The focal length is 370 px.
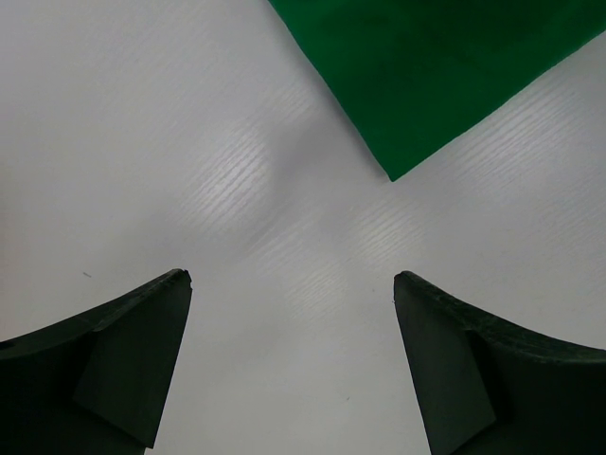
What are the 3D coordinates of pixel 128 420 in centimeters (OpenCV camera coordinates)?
(-4.7, 5.0, 9.7)

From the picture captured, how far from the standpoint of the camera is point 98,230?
26.8cm

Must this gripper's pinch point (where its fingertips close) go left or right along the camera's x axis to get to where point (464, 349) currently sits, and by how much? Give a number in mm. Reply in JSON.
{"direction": "right", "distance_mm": 41}

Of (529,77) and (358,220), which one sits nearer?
(529,77)

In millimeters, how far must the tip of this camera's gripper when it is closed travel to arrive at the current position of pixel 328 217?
111

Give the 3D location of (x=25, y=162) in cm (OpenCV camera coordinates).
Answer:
(-19.4, -4.9, 25.3)

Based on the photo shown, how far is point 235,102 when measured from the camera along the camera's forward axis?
0.232 metres

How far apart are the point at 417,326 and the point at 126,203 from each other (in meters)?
0.221

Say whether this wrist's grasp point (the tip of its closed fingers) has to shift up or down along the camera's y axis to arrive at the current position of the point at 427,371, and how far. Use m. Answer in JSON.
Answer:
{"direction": "down", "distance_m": 0.024}

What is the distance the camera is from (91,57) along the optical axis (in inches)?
8.96

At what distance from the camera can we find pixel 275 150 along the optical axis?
24.1cm

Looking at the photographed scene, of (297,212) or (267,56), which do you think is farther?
(297,212)

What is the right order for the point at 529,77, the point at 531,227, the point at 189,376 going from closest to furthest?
the point at 529,77
the point at 531,227
the point at 189,376

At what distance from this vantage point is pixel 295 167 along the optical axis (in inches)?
9.61

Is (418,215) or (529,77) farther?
(418,215)

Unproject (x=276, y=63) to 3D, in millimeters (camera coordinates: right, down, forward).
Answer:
(-17, -103, 223)

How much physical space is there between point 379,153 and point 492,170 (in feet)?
0.253

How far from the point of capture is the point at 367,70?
0.213 metres

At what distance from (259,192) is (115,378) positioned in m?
0.173

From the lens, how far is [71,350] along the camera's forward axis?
2.93 inches

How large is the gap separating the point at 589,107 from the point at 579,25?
53 mm

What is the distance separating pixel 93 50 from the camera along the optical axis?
0.742ft

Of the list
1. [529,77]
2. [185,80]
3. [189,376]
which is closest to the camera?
[529,77]

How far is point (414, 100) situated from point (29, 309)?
0.327m

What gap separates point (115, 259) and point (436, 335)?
0.249 metres

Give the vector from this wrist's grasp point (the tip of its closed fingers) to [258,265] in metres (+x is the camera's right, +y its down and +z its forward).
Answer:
(-0.029, 0.008, 0.121)

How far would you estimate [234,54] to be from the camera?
22.3cm
